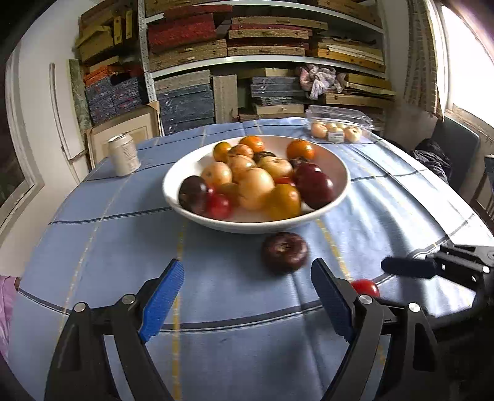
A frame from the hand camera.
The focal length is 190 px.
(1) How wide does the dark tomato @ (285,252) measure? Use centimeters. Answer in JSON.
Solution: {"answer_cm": 4.2}
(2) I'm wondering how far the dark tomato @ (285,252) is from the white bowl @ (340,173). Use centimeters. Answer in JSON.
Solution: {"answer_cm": 14.8}
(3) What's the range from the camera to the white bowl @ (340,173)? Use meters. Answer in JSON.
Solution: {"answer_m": 0.233}
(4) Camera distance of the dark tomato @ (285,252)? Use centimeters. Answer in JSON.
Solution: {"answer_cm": 15.8}
